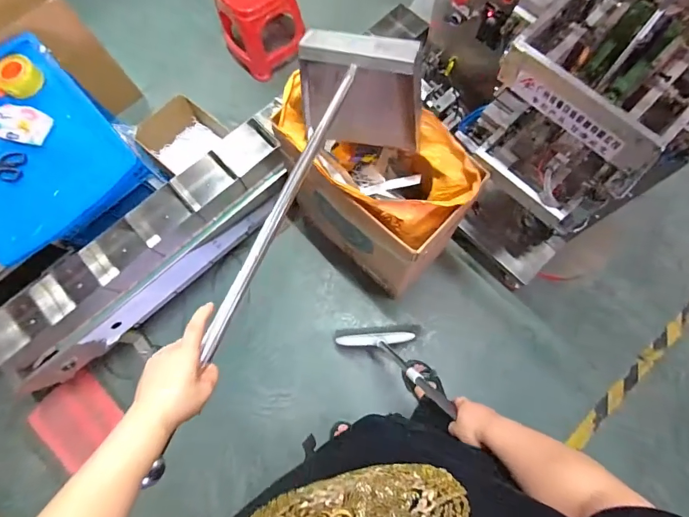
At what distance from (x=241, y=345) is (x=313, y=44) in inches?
39.71

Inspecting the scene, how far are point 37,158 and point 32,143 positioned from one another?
0.045 m

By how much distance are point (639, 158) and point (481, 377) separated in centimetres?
92.5

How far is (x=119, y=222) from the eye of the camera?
1136 millimetres

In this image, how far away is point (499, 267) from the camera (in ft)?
4.439

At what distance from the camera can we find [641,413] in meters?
1.331

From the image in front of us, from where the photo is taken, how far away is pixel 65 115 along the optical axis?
117.3 cm

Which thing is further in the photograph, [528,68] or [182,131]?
[182,131]

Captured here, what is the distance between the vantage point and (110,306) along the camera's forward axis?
1.138 meters

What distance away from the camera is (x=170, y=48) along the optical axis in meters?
1.732

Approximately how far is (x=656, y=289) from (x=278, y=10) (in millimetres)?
1766

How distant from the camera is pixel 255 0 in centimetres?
150.8

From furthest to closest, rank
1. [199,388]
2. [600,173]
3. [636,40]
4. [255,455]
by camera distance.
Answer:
[255,455], [600,173], [636,40], [199,388]

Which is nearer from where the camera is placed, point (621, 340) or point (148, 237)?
point (148, 237)

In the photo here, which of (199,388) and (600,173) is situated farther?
(600,173)

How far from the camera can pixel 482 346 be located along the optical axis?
1.346 m

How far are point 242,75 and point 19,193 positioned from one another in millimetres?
1030

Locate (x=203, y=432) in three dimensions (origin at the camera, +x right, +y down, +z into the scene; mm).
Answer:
(-468, 579, 1317)

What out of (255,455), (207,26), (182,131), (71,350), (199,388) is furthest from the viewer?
(207,26)

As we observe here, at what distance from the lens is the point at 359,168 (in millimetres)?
1115

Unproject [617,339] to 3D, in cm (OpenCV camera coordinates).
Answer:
(92.1, 27.5, 130.1)

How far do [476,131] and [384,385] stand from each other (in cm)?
83.1

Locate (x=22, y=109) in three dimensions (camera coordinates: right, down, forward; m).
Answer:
(-0.900, -0.416, 1.123)
